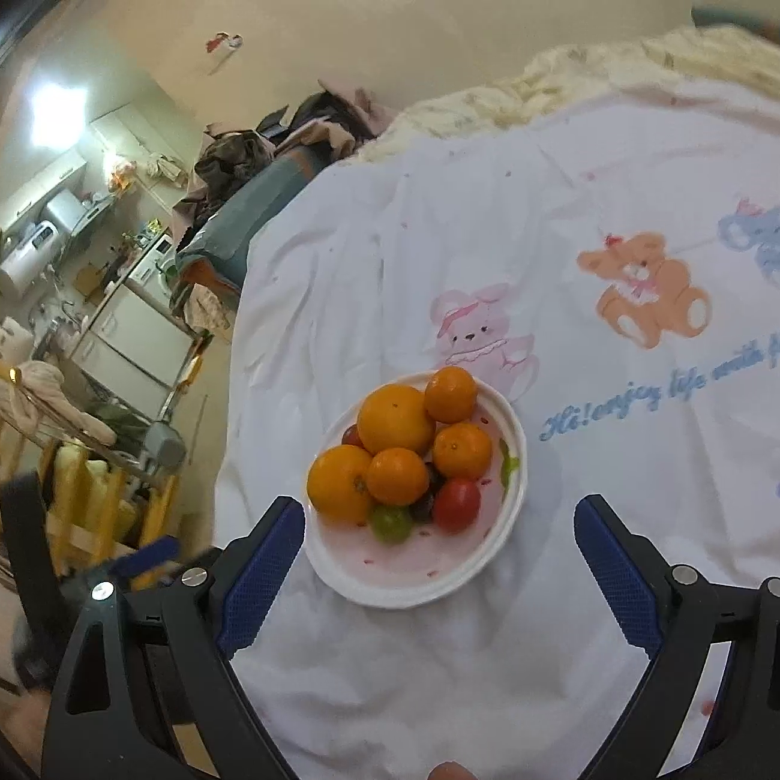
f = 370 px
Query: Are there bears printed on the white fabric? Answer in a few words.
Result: Yes, there are.
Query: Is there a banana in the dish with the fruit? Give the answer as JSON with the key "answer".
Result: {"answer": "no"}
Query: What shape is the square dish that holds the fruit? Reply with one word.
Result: Round
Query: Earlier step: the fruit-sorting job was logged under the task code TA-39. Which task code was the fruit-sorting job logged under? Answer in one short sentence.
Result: The job was logged under task code TA-39.
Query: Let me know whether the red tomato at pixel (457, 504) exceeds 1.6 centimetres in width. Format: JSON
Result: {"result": true}
